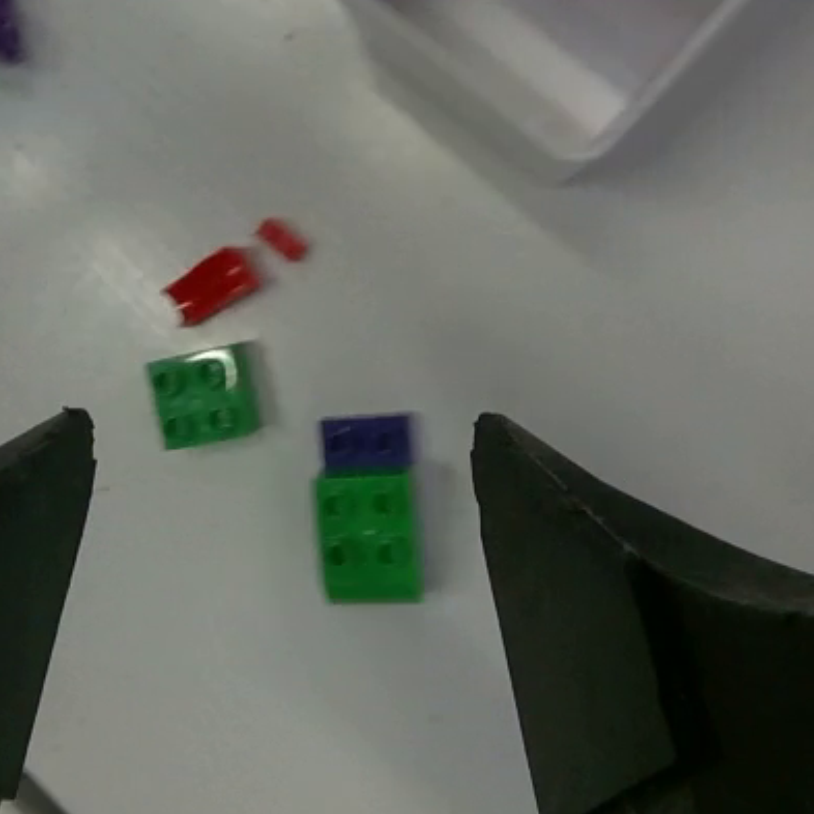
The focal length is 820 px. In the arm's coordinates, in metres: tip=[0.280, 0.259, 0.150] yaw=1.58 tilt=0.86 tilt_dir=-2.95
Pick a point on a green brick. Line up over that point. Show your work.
Green brick: pixel (363, 510)
Spot straight below the gripper: (378, 370)
Gap right in the image ≈ -0.001 m
Gap up in the image ≈ -0.042 m
Image right, in the arm's axes = (cos(yaw), sin(yaw)) = (cos(1.58), sin(1.58)) = (-0.009, 1.000)
Image up, in the arm's axes = (-sin(yaw), cos(yaw)) = (-1.000, -0.009)
Move = gap right * image right + gap up * image up = -0.001 * (-0.009, 1.000) + (-0.042) * (-1.000, -0.009) = (0.042, -0.001) m
Target = tip + move = (0.280, 0.259) + (0.042, -0.001) = (0.322, 0.258) m
Length of the move = sqrt(0.042^2 + (-0.001)^2) = 0.042 m
Lined up to begin with (within 0.02 m)? 0.042 >= 0.02, so no
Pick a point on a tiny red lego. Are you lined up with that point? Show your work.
Tiny red lego: pixel (224, 276)
Spot straight below the gripper: (378, 370)
Gap right in the image ≈ -0.053 m
Gap up in the image ≈ 0.032 m
Image right, in the arm's axes = (cos(yaw), sin(yaw)) = (cos(1.58), sin(1.58)) = (-0.009, 1.000)
Image up, in the arm's axes = (-sin(yaw), cos(yaw)) = (-1.000, -0.009)
Move = gap right * image right + gap up * image up = -0.053 * (-0.009, 1.000) + 0.032 * (-1.000, -0.009) = (-0.032, -0.053) m
Target = tip + move = (0.280, 0.259) + (-0.032, -0.053) = (0.248, 0.206) m
Length of the move = sqrt((-0.032)^2 + (-0.053)^2) = 0.062 m
Lined up (within 0.02 m)? 0.062 >= 0.02, so no
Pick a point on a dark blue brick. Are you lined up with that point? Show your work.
Dark blue brick: pixel (355, 442)
Spot straight below the gripper: (378, 370)
Gap right in the image ≈ -0.006 m
Gap up in the image ≈ -0.023 m
Image right, in the arm's axes = (cos(yaw), sin(yaw)) = (cos(1.58), sin(1.58)) = (-0.009, 1.000)
Image up, in the arm's axes = (-sin(yaw), cos(yaw)) = (-1.000, -0.009)
Move = gap right * image right + gap up * image up = -0.006 * (-0.009, 1.000) + (-0.023) * (-1.000, -0.009) = (0.023, -0.006) m
Target = tip + move = (0.280, 0.259) + (0.023, -0.006) = (0.303, 0.253) m
Length of the move = sqrt(0.023^2 + (-0.006)^2) = 0.024 m
Lined up (within 0.02 m)? 0.024 >= 0.02, so no
